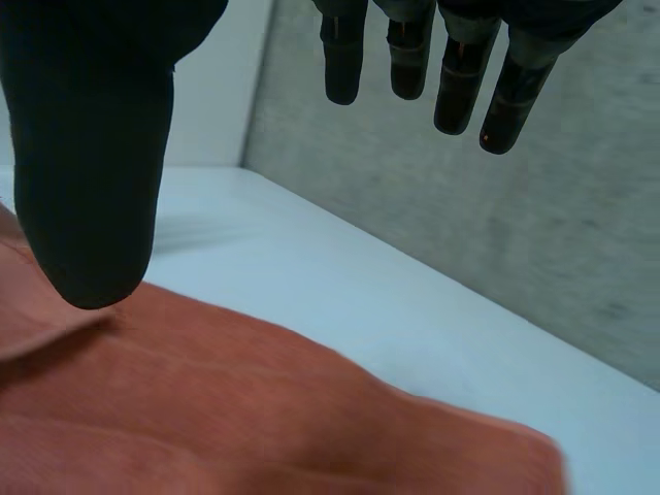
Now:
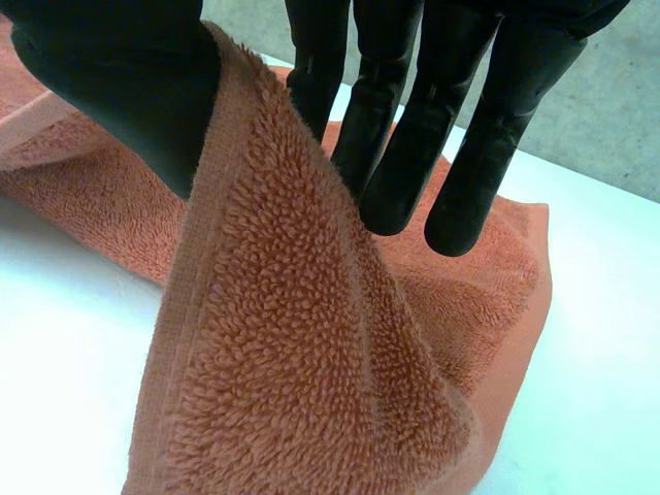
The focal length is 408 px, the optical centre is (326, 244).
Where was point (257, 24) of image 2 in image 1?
[362, 205]
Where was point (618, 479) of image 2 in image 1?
out of view
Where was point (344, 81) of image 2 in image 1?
[441, 271]
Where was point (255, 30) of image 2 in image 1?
[359, 209]
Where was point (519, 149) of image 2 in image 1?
[627, 374]
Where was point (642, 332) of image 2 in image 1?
out of view
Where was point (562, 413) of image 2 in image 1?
out of view
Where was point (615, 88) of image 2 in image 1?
out of view
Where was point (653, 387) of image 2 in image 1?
out of view
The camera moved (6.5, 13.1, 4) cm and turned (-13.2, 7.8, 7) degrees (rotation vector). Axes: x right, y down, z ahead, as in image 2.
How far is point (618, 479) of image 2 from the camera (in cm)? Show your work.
Match in image 1: out of view, so can't triangulate
Depth ≈ 22.1 cm
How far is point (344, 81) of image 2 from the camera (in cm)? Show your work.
Match in image 1: (441, 271)
Lens distortion: small
With the camera's turn undone = (441, 271) rotated by (13.2, -7.8, -7) degrees = (381, 166)
Disparity in y = 166 - 81 = 85 px
Pixels from centre = 166 - 244 = -78 px
Depth = (focal length * move down - pixels from centre * move ahead) / disparity = (408 * 13.1 - (-78) * 4) / 85 = (5344.8 - (-312)) / 85 = 5656.8 / 85 = 66.6 cm
